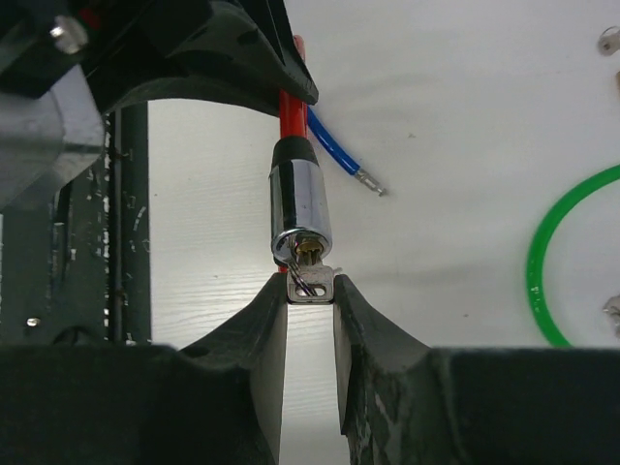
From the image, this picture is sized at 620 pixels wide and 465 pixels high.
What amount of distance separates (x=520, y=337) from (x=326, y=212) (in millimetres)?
261

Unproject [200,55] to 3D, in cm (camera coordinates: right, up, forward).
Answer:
(-4.7, 7.5, 15.5)

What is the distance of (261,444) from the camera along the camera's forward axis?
0.277ft

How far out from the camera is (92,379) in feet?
0.107

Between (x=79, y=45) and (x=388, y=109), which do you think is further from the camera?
(x=388, y=109)

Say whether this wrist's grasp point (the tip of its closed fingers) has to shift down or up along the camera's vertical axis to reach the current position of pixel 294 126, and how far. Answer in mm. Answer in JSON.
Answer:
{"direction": "up", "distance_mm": 74}

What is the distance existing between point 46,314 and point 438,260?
1.269ft

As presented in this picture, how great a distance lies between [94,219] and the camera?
1.268ft

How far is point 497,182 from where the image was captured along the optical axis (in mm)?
344

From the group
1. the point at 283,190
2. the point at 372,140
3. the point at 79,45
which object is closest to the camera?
the point at 79,45

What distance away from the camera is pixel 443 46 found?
1.205ft

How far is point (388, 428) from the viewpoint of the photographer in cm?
6.0

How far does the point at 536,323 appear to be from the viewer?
325mm

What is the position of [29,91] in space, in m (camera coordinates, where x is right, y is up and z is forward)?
(-0.053, 0.027, 0.070)

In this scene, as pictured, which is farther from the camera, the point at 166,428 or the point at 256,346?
the point at 256,346

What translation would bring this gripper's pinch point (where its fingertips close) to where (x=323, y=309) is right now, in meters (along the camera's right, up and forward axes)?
(0.010, -0.048, 0.198)

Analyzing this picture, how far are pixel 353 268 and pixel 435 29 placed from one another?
0.250m

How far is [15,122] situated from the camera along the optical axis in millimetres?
69

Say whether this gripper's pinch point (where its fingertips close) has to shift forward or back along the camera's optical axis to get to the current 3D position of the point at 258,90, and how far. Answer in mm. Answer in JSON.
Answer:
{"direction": "forward", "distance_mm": 41}

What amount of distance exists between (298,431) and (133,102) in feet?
0.995

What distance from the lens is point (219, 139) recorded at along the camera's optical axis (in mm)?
383

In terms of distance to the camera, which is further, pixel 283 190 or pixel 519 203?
pixel 519 203

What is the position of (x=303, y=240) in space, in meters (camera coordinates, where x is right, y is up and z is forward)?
(-0.004, -0.001, 0.149)

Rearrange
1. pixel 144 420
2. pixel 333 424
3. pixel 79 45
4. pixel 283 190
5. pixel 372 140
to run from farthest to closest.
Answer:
1. pixel 372 140
2. pixel 333 424
3. pixel 283 190
4. pixel 79 45
5. pixel 144 420

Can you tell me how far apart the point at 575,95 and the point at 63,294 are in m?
0.530

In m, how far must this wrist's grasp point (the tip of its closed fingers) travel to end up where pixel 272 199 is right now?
0.040

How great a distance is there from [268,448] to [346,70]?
35.9 centimetres
